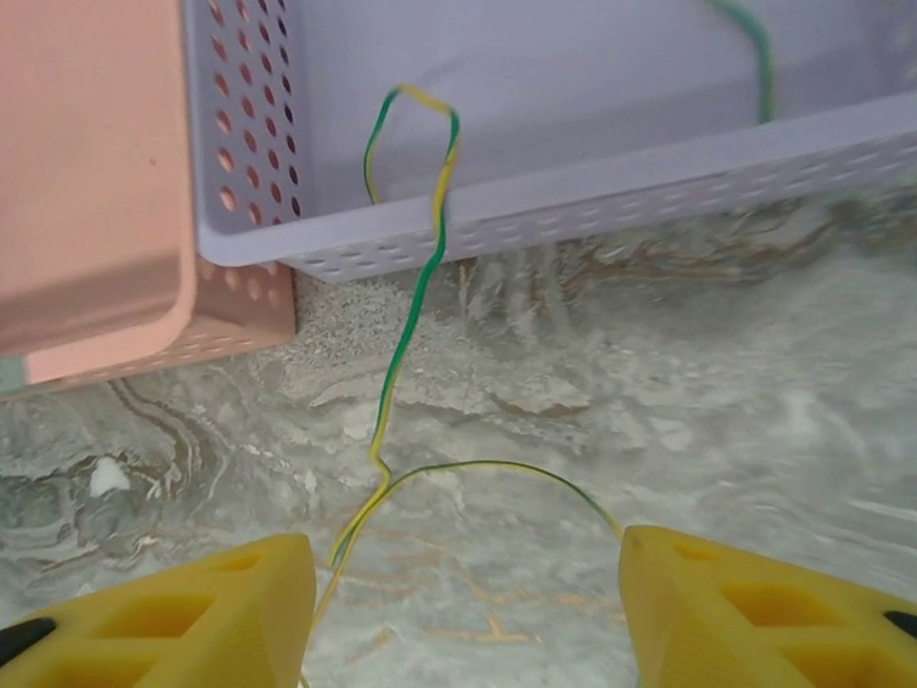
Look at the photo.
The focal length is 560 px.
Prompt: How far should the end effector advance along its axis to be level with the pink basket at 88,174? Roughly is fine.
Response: Looks like 9 in.

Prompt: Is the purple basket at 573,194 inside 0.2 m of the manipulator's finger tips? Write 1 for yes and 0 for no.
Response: 1

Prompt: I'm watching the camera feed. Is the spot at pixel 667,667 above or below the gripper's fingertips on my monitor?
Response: In the photo, the spot at pixel 667,667 is below the gripper's fingertips.

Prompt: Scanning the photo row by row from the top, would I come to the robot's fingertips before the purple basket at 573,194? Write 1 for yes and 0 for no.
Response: 0.

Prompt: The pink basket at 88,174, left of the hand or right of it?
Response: Left, judging by the image.

